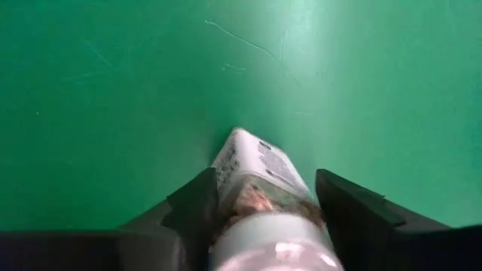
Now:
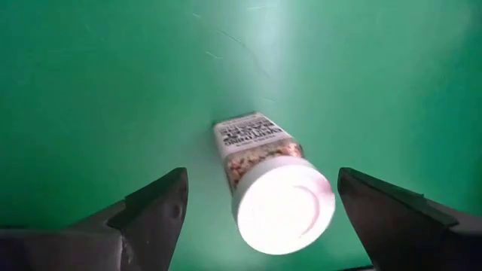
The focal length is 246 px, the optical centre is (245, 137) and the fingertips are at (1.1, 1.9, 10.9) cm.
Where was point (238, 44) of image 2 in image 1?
[262, 50]
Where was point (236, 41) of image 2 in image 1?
[260, 48]
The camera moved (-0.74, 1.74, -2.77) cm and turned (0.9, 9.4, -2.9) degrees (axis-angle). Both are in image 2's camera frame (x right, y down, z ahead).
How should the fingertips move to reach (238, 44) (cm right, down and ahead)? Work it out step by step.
In image 1: (262, 50)
Lens distortion: small
With the camera's turn undone = (262, 50) rotated by (-0.9, -9.4, 2.9) degrees = (226, 54)
Disparity in x = 226 - 238 = -12 px
Pixels from centre = 226 - 245 = -19 px
Depth = (focal length * move right - pixels from centre * move ahead) / disparity = (246 * (-0.74) - (-19) * (-2.77)) / (-12) = (-182.04 - 52.63) / (-12) = -234.67 / (-12) = 19.6 cm
Right of the camera = (x - centre x) * depth / focal length = (238 - 245) * 19.6 / 246 = -0.6 cm
Down from the camera = (y - centre y) * depth / focal length = (44 - 137) * 19.6 / 246 = -7.4 cm
From the fingertips = (right, down, depth) - fingertips = (-0.6, -7.4, 19.6) - (1.1, 1.9, 10.9) = (-1.7, -9.3, 8.7) cm
Between the fingers? no
